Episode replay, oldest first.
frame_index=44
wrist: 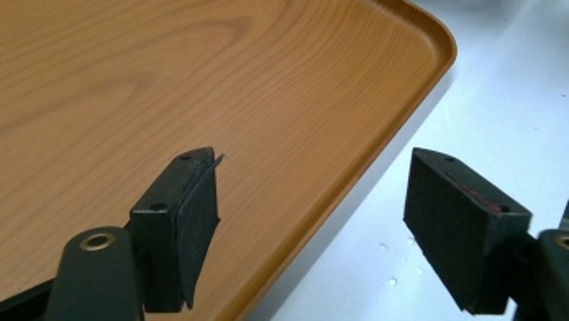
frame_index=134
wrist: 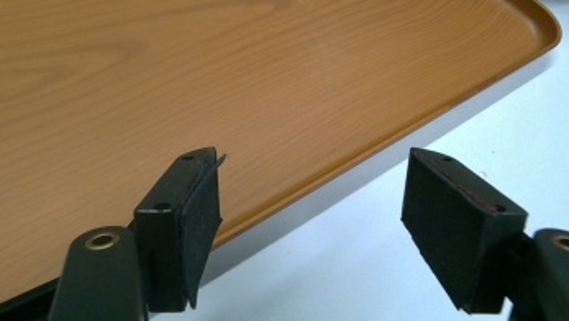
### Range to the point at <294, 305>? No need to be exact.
Somewhere near 143 mm.

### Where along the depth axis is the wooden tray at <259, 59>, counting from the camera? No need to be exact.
Its depth is about 204 mm.

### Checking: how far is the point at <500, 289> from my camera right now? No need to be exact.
Close to 75 mm.

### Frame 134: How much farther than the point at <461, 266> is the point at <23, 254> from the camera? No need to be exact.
Close to 55 mm.

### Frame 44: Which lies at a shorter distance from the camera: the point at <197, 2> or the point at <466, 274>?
The point at <466, 274> is closest.

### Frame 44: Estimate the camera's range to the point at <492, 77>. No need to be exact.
Approximately 240 mm.

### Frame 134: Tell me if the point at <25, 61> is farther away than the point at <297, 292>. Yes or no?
Yes

